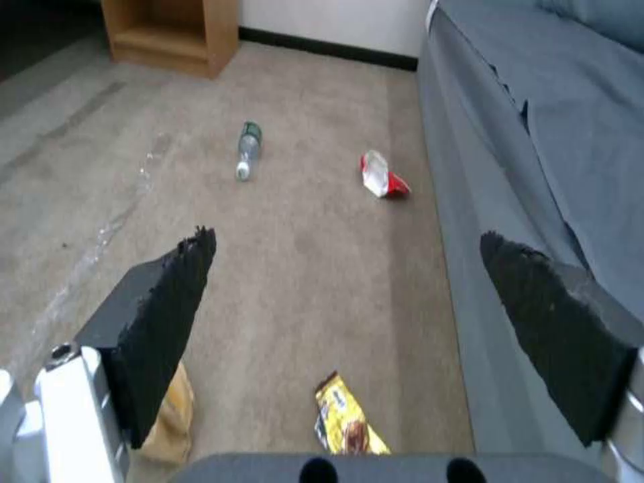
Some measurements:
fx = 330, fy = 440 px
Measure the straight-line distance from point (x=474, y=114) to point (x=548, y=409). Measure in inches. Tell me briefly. 19 inches
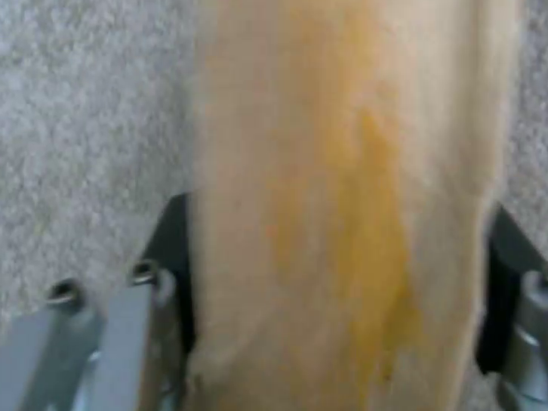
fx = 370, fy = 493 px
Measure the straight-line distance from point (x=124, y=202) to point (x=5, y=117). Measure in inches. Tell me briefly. 2 inches
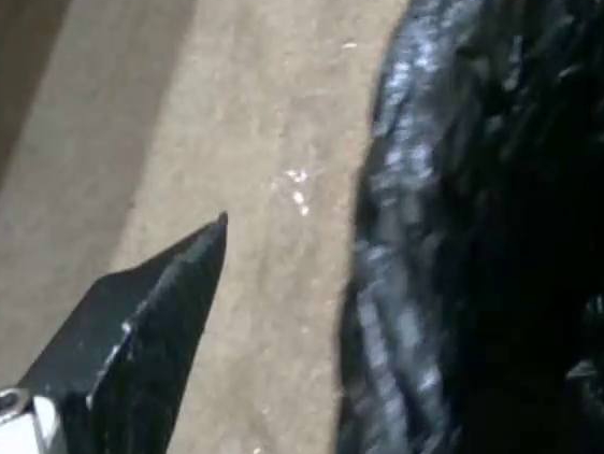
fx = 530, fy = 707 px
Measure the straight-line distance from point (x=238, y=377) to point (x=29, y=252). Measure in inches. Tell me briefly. 9 inches
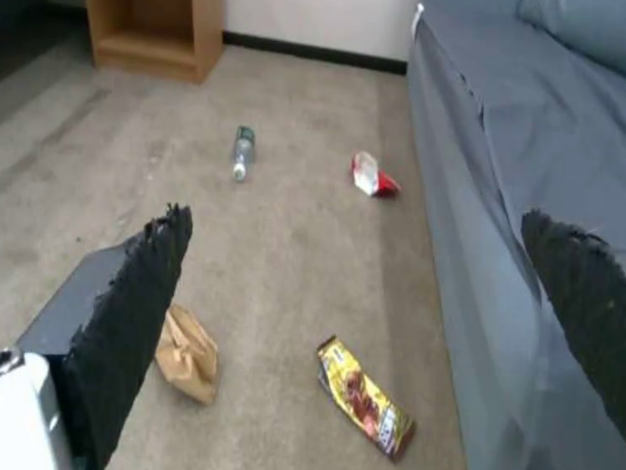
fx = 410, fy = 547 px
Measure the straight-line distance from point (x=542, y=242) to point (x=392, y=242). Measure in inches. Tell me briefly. 38 inches
